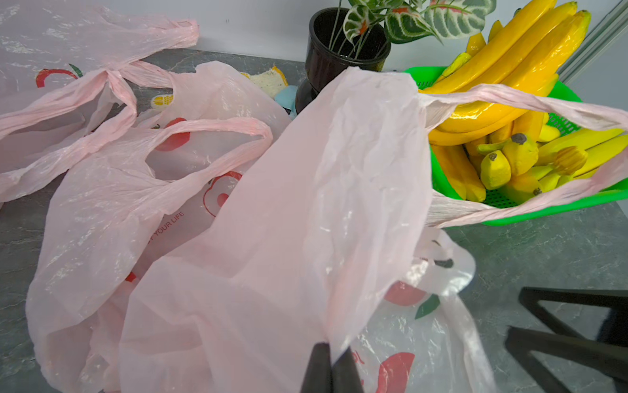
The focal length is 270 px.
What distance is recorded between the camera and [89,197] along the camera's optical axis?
22.5cm

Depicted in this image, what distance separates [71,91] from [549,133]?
0.65m

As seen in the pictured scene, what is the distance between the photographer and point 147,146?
0.871 feet

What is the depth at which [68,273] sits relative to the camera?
20.4 centimetres

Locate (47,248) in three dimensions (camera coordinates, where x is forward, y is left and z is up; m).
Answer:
(0.208, 0.201, -0.037)

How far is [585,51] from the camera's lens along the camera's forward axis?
2.016ft

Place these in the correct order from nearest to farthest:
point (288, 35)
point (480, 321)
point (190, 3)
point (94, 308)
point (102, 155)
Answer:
1. point (94, 308)
2. point (102, 155)
3. point (480, 321)
4. point (190, 3)
5. point (288, 35)

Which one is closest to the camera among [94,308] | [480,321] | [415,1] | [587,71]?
[94,308]

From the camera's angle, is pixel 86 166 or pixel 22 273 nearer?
pixel 86 166

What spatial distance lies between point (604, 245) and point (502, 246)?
0.719 ft

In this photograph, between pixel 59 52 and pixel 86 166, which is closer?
pixel 86 166

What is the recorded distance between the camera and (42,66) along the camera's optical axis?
360 mm

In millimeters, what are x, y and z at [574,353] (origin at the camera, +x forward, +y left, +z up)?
(128, -133, -75)

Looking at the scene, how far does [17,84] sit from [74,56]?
0.231 feet

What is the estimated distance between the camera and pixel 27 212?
32.0 centimetres

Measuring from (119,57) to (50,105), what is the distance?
173 millimetres

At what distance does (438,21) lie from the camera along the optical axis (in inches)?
11.19

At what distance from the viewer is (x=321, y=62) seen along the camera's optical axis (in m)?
0.29

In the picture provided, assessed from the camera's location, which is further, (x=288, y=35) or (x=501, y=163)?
(x=288, y=35)

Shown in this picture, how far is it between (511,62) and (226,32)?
48.3 centimetres

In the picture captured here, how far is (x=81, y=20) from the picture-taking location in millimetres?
387

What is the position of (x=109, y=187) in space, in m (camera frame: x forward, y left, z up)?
(0.232, 0.172, 0.006)

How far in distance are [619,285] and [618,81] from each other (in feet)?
1.44
